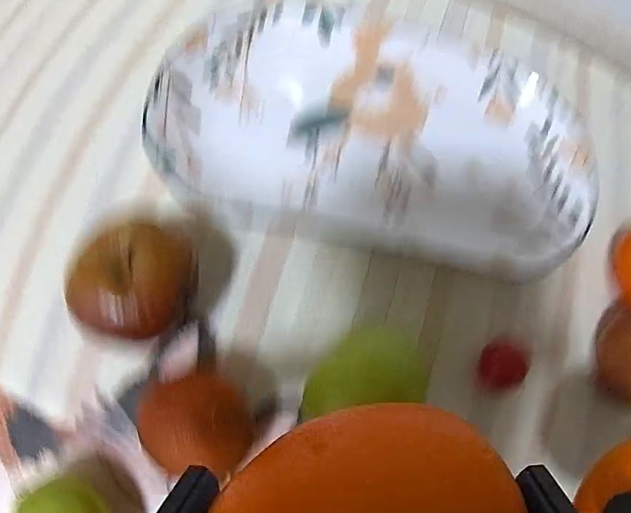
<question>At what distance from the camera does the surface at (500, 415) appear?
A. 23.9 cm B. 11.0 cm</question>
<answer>A</answer>
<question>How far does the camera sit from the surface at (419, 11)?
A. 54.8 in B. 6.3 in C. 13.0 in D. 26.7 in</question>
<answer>C</answer>
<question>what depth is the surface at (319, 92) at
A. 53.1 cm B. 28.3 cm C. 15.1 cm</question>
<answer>B</answer>
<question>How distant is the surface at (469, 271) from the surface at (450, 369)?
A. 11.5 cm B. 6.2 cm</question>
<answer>B</answer>
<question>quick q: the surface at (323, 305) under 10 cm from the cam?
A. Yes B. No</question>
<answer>B</answer>
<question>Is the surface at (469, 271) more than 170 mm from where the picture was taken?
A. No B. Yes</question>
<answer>B</answer>
